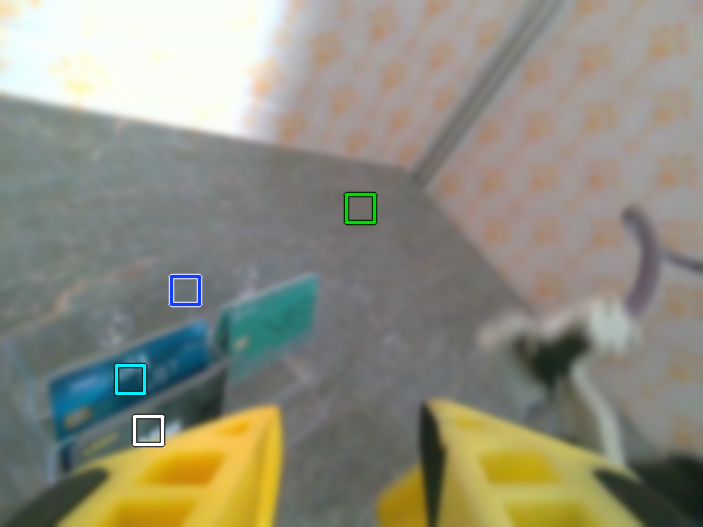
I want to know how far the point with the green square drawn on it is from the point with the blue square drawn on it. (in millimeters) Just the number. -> 348
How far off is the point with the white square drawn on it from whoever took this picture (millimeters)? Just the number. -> 225
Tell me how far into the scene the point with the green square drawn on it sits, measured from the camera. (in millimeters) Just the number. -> 669
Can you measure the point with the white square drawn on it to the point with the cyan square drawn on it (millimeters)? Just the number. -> 30
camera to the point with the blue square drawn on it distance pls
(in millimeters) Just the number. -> 383
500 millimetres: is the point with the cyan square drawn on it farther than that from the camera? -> no
